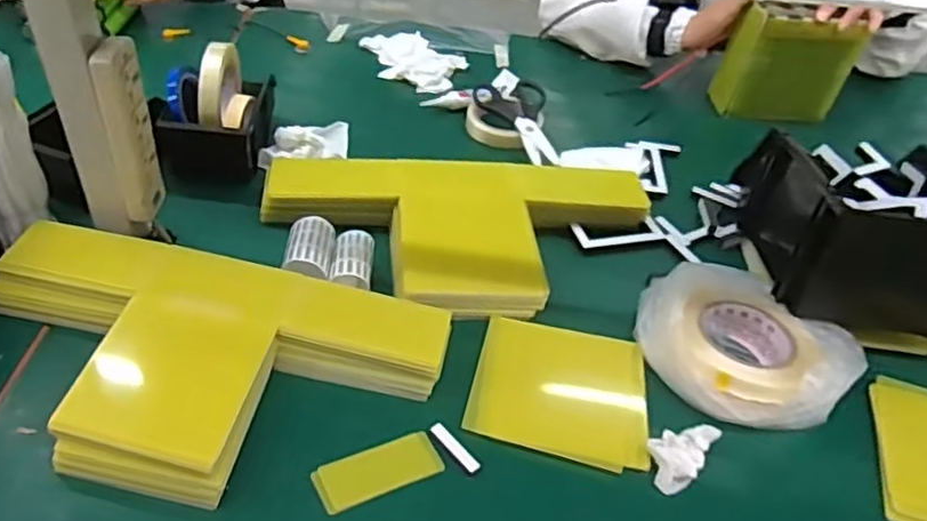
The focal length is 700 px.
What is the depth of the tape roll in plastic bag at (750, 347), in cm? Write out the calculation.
Endpoints: (642, 293), (835, 409)
True size ~ 20.7 cm
Size in pixels = sqrt((835 - 642)**2 + (409 - 293)**2) = 225 px
Depth = focal length * true size / size in pixels = 700 * 20.7 / 225 = 64.4 cm
